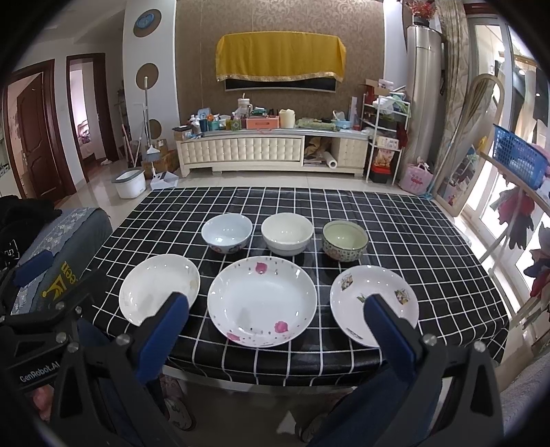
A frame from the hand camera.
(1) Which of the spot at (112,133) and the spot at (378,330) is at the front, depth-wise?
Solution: the spot at (378,330)
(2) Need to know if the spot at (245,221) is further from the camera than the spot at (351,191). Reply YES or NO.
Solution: NO
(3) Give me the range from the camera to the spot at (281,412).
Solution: approx. 19.6 in
